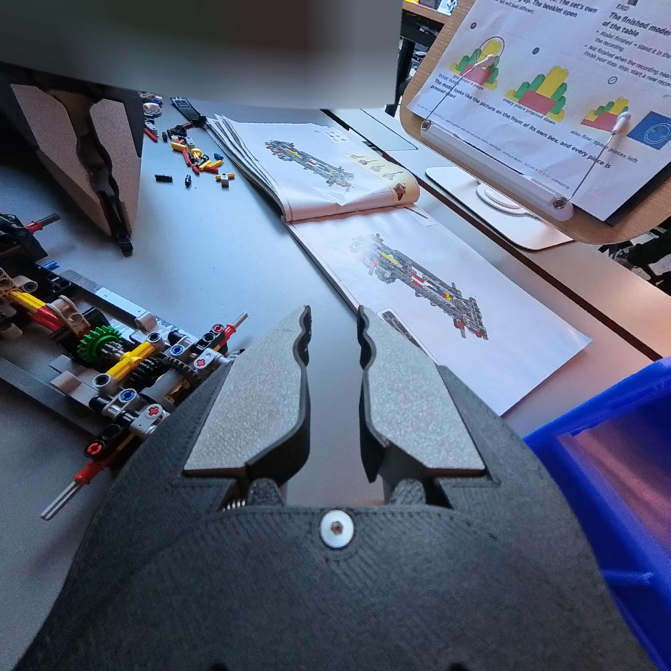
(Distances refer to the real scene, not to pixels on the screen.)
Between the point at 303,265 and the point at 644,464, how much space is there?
0.31 metres

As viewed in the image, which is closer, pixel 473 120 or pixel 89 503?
pixel 89 503

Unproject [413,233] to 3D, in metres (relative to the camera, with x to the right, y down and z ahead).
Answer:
(0.092, -0.120, 0.332)

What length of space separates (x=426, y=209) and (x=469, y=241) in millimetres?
77

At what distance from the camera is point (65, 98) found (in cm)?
21.5

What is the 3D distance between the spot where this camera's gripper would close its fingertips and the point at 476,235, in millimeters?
312

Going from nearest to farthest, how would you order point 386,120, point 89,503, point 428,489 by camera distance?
point 428,489 → point 89,503 → point 386,120

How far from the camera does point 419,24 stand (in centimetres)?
162.1

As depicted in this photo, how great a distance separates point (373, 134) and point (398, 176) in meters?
0.25

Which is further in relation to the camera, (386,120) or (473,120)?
(386,120)

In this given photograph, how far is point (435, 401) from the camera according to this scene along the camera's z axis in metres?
0.08

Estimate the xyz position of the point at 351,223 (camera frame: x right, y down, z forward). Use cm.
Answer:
(1.8, -12.7, 31.9)

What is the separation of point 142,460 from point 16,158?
0.39 m

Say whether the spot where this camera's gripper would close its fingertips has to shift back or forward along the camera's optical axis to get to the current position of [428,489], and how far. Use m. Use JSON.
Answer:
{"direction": "back", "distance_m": 0.089}

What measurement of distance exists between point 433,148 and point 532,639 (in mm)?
459

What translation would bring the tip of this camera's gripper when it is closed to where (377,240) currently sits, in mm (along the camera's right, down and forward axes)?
(47, -90, 155)

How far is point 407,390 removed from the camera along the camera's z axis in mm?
84

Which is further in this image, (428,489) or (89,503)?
(89,503)

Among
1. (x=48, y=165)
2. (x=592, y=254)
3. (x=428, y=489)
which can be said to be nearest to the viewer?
(x=428, y=489)

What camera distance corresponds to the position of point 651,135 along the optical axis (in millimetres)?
266

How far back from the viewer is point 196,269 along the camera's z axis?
0.23 metres

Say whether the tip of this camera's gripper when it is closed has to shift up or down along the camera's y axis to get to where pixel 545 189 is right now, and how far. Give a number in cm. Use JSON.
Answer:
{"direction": "up", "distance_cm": 14.1}

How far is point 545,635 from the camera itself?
0.128 ft

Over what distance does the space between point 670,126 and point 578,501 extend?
0.35 m

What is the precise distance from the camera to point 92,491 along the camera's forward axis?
0.442 ft

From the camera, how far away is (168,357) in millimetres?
155

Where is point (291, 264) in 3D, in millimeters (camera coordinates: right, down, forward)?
(-41, -67, 264)
